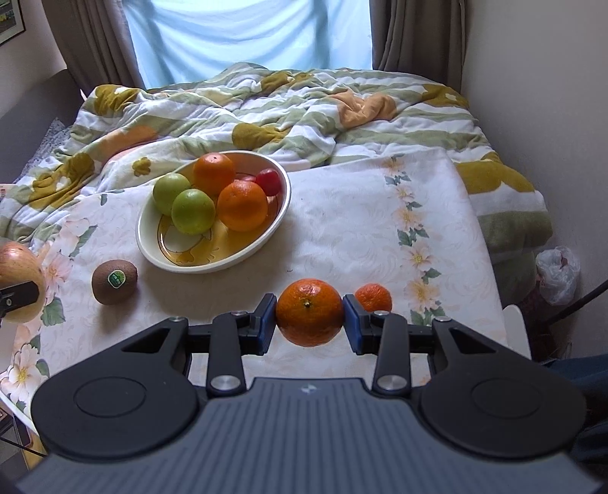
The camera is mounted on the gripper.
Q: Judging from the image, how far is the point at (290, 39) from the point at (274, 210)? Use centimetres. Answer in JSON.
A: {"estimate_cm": 131.3}
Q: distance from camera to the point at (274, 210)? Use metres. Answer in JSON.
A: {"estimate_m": 0.331}
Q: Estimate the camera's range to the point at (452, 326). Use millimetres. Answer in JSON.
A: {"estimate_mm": 82}
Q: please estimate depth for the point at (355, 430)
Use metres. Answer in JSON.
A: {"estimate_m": 0.043}
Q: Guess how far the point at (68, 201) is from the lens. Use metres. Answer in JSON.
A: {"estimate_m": 0.735}
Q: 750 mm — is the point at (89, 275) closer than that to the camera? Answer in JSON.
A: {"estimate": true}
